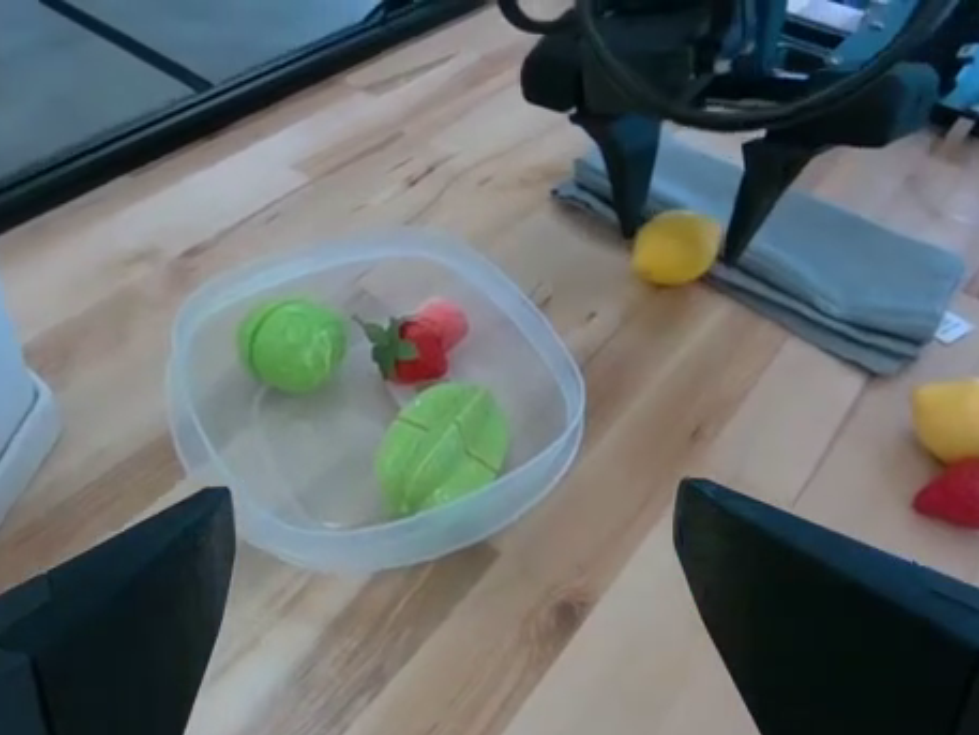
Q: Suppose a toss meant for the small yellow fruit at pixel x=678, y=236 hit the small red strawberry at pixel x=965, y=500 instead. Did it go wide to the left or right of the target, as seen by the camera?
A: right
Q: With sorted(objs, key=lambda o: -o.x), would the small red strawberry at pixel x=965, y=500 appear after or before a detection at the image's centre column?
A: before
